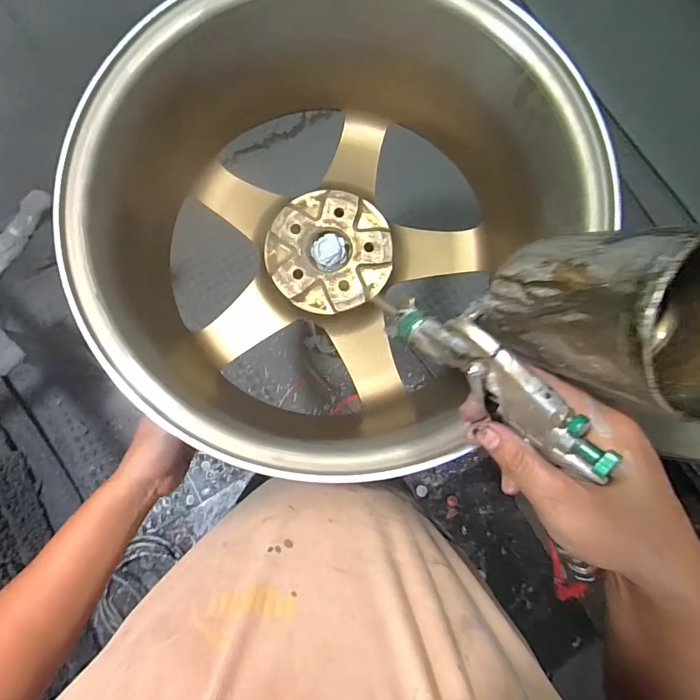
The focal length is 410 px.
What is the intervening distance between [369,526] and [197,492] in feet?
3.939

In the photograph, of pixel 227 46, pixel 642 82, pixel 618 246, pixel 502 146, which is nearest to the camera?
pixel 618 246

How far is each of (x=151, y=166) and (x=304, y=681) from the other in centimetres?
49.0

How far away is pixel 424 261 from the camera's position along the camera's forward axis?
1.998ft

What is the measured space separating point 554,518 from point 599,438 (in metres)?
0.052

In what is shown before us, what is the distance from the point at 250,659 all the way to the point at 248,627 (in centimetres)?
2.0

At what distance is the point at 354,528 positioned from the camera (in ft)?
1.181

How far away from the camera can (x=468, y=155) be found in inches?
20.52

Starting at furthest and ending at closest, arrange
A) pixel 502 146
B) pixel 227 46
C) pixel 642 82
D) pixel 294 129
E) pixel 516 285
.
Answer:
1. pixel 294 129
2. pixel 642 82
3. pixel 502 146
4. pixel 227 46
5. pixel 516 285

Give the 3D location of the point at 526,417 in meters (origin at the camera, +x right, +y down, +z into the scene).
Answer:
(0.093, 0.035, 0.234)

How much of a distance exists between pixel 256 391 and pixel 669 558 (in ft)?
4.245

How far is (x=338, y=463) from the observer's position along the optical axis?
13.35 inches

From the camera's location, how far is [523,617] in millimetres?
1460

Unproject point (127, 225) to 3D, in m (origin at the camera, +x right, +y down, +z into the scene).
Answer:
(-0.253, -0.142, 0.437)

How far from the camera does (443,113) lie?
497 mm

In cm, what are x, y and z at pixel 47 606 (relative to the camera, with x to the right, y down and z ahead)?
(-27.1, 22.7, 35.2)

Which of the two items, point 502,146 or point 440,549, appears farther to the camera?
point 502,146

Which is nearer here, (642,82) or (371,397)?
(371,397)

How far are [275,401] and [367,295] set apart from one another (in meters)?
0.991

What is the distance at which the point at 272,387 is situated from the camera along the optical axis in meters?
1.430

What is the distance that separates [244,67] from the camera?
1.477ft

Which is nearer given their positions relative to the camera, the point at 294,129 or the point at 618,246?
the point at 618,246

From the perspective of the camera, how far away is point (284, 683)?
22.9cm
